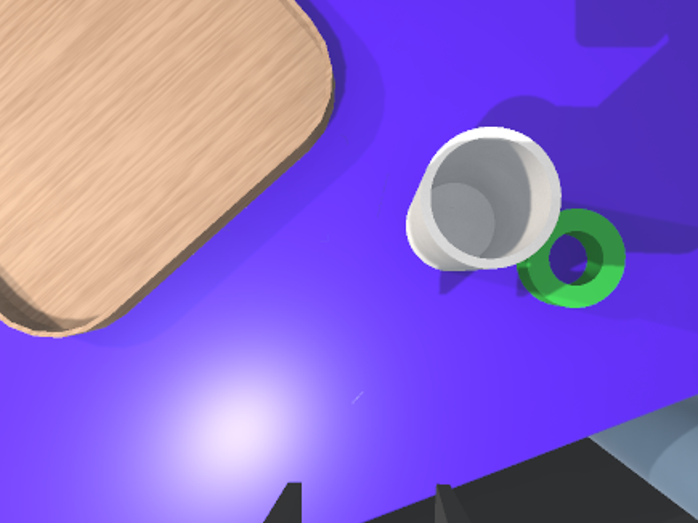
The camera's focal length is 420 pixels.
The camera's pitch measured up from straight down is 5°.
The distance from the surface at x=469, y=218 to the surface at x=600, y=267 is 8.1 cm.
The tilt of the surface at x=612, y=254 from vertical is 89°.
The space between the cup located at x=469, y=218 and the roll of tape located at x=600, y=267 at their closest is 1.5 cm.
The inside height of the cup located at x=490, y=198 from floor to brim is 8.2 cm.
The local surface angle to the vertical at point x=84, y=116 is 90°.
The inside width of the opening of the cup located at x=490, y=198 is 5.0 cm.
